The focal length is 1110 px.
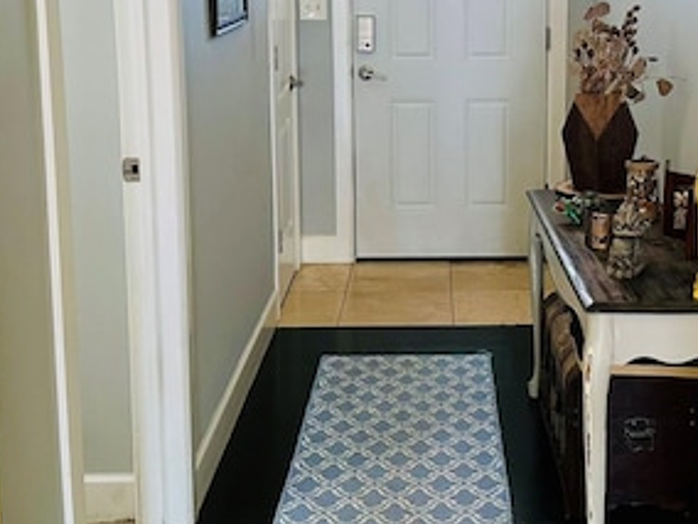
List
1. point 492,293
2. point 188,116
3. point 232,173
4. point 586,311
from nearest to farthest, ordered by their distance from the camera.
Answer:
1. point 586,311
2. point 188,116
3. point 232,173
4. point 492,293

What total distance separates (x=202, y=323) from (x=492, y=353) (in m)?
1.29

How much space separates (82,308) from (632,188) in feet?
4.41

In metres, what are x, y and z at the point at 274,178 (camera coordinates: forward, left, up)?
(4.16, 0.27, 0.31)

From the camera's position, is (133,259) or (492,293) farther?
(492,293)

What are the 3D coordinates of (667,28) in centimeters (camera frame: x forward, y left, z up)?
(325, -96, 70)

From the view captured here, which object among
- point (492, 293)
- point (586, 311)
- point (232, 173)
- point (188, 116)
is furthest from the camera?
point (492, 293)

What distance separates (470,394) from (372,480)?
65 cm

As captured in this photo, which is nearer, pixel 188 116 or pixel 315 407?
pixel 188 116

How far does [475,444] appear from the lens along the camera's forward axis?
3149 millimetres

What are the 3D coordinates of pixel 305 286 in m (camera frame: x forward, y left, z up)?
(4.70, 0.17, -0.10)

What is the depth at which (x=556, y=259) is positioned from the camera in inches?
107

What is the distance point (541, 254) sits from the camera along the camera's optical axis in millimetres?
3232

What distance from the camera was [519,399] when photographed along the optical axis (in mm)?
3463

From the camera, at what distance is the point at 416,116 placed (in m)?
4.81

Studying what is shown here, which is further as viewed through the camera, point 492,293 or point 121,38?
point 492,293

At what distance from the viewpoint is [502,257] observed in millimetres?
4961

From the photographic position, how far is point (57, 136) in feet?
5.71

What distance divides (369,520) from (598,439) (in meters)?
0.70

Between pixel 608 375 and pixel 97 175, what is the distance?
1260mm

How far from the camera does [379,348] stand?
3.95 meters

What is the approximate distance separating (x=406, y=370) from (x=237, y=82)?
1103 millimetres

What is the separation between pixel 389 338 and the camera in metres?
4.06
